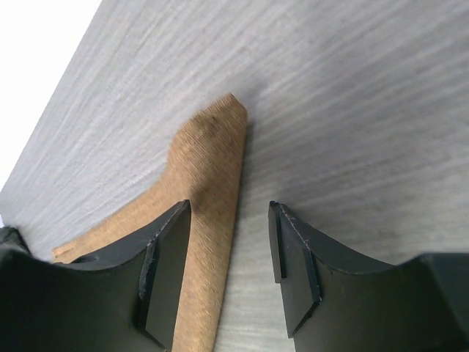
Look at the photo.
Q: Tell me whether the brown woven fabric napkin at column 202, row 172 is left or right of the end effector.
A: left
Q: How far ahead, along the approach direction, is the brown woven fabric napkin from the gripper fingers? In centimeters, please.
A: 1.5 centimeters
